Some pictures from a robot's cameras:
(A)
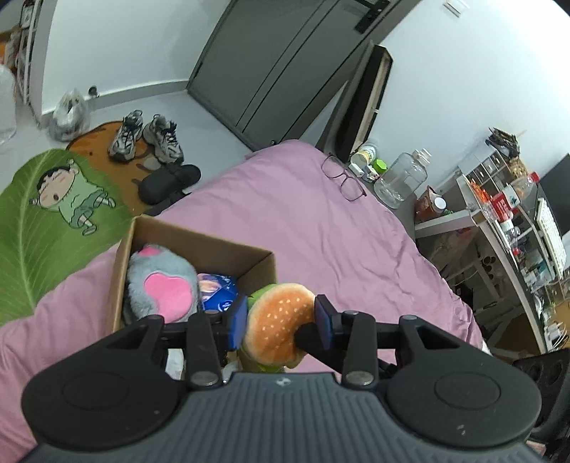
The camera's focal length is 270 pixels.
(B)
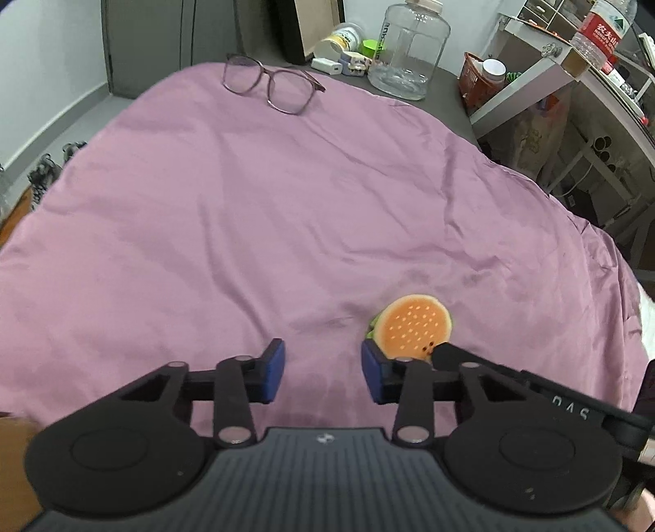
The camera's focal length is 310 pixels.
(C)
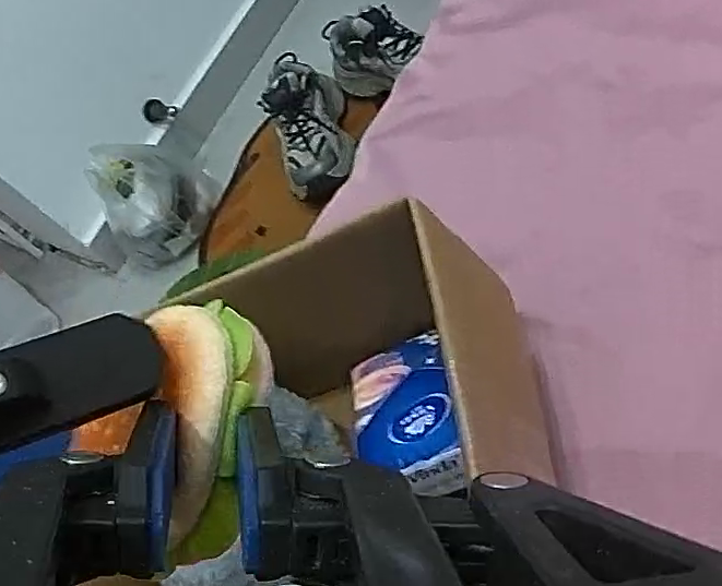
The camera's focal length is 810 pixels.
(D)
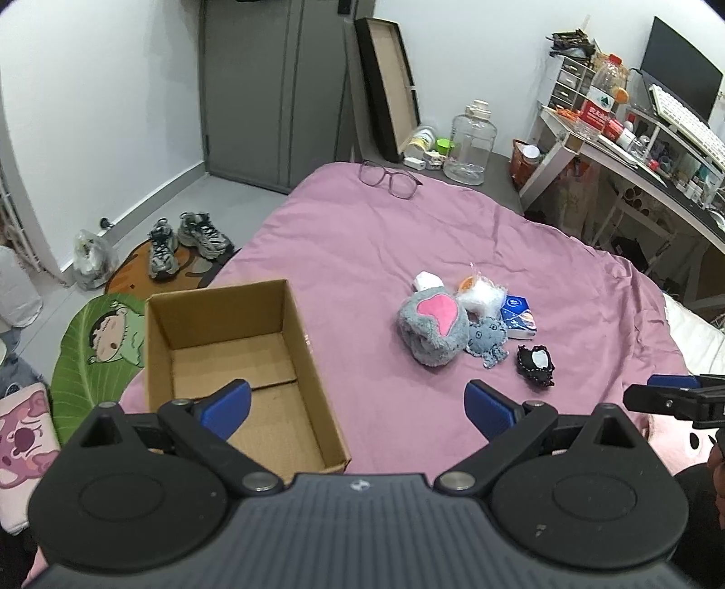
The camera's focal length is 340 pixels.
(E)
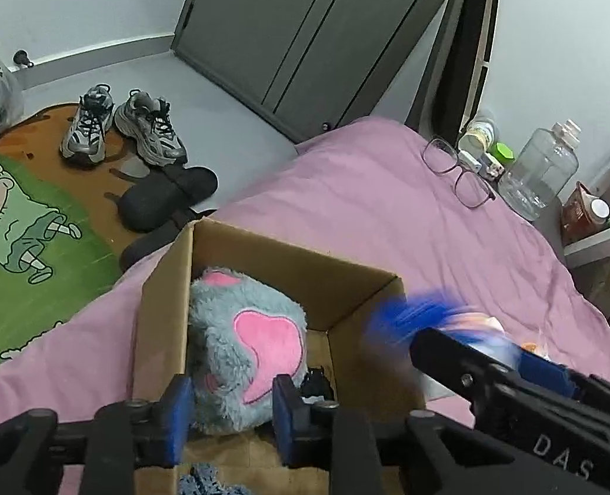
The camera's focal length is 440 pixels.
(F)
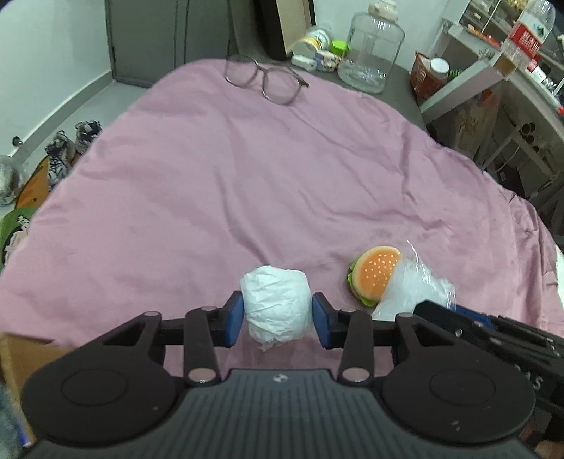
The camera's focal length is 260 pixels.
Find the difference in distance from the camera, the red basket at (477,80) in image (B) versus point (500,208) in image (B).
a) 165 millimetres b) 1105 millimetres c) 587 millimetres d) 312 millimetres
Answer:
a) 165 millimetres
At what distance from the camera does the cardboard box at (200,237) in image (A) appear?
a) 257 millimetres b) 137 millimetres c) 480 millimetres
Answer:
a) 257 millimetres
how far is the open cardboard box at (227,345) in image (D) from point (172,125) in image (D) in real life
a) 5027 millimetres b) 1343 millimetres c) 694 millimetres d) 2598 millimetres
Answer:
b) 1343 millimetres
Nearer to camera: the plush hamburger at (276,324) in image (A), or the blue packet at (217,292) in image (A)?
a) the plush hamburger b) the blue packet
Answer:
a) the plush hamburger
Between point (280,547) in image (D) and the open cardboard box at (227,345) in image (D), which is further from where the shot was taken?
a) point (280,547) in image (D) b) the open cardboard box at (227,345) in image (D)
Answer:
b) the open cardboard box at (227,345) in image (D)
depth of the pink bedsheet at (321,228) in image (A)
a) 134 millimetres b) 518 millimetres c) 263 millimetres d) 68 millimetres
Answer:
b) 518 millimetres
